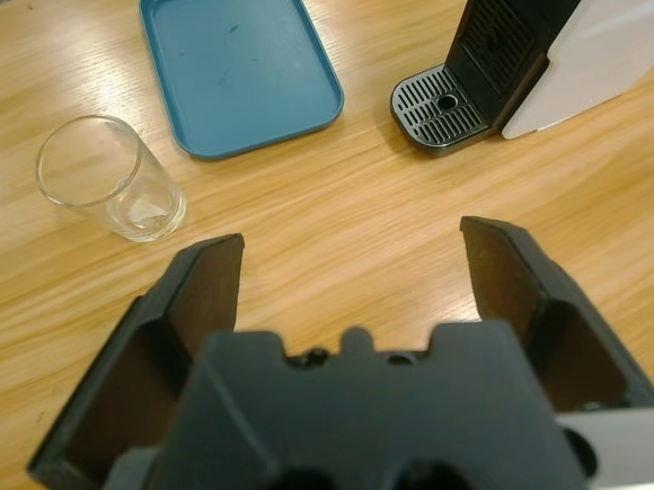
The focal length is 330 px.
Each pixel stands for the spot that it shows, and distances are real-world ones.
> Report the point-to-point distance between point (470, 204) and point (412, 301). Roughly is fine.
4 inches
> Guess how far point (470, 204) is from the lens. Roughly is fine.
13 inches
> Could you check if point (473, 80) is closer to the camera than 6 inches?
No
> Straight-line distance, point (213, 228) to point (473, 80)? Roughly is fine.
11 inches
